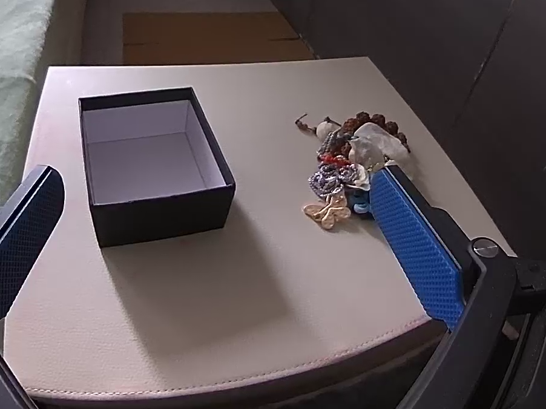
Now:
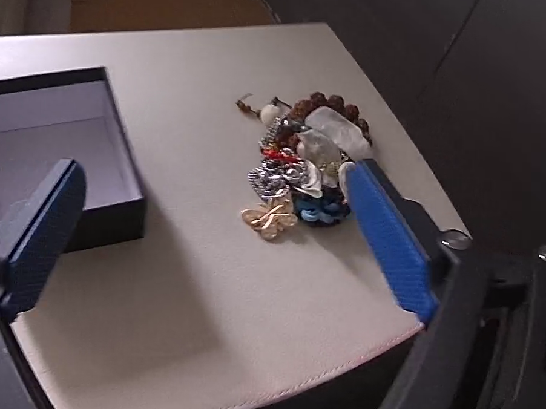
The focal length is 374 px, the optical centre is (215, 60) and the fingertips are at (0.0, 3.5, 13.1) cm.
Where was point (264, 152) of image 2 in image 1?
[320, 160]
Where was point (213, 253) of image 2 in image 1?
[282, 240]
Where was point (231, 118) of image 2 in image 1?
[291, 134]
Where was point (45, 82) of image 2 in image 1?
[140, 100]
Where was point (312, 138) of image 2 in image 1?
[360, 144]
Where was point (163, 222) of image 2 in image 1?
[240, 216]
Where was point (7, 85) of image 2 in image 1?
[106, 100]
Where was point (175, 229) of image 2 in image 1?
[250, 220]
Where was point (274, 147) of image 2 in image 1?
[329, 155]
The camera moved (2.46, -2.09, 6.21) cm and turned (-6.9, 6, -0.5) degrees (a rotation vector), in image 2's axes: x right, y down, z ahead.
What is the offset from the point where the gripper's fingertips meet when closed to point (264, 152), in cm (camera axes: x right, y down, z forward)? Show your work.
Same point in image 1: (320, 160)
Lens distortion: small
With the camera's turn undone = (320, 160) rotated by (6.9, -6, 0.5) degrees = (276, 112)
Parallax in y = 112 - 152 = -40 px
Pixels from centre = 112 - 60 = 52 px
Depth = (focal length * move down - pixels from centre * move ahead) / parallax = (374 * (-2.09) - 52 * 6.21) / (-40) = (-781.66 - 322.92) / (-40) = -1104.58 / (-40) = 27.6 cm
Right of the camera ~ 3.7 cm
Down from the camera ~ 7.0 cm
Offset = (right, down, depth) - fingertips = (3.7, 7.0, 27.6) - (0.0, 3.5, 13.1) = (3.7, 3.5, 14.5) cm
Between the fingers? no
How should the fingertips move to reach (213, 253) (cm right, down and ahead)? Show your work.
Same point in image 1: (282, 240)
Lens distortion: large, but it mostly cancels out here
With the camera's turn undone = (282, 240) rotated by (6.9, -6, 0.5) degrees = (239, 186)
Parallax in y = 186 - 253 = -67 px
Pixels from centre = 186 - 60 = 126 px
Depth = (focal length * move down - pixels from centre * move ahead) / parallax = (374 * (-2.09) - 126 * 6.21) / (-67) = (-781.66 - 782.46) / (-67) = -1564.12 / (-67) = 23.3 cm
Right of the camera ~ -0.1 cm
Down from the camera ~ 13.4 cm
Offset = (right, down, depth) - fingertips = (-0.1, 13.4, 23.3) - (0.0, 3.5, 13.1) = (-0.1, 9.9, 10.2) cm
Between the fingers? no
